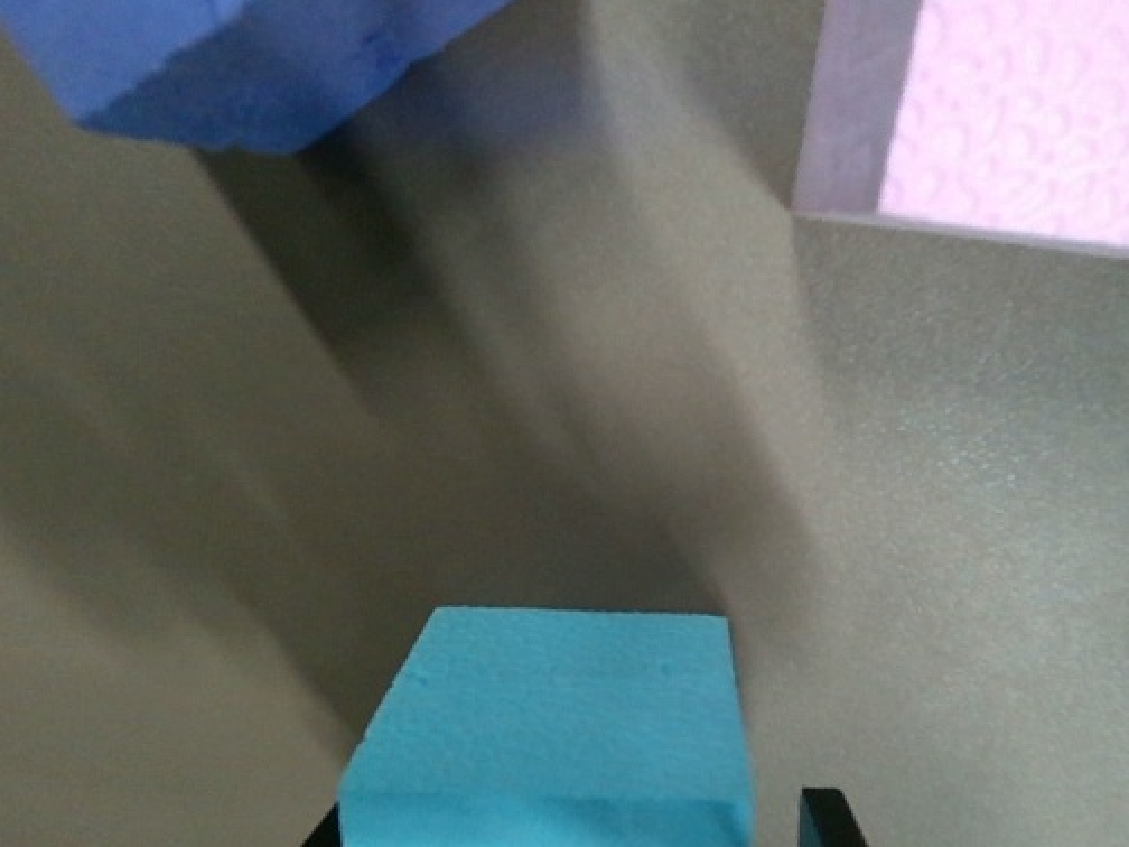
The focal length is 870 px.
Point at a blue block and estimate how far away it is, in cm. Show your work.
Pixel: (547, 778)
Edges: (343, 827), (749, 827)
Size in the image = 749 - 343 = 406 px
Real size ≈ 5.5 cm
Distance from the camera = focal length · real size / size in the image = 870 · 5.5 / 406 = 11.8 cm
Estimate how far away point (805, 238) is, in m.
0.15
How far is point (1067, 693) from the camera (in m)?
0.18
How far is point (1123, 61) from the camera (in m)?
0.08
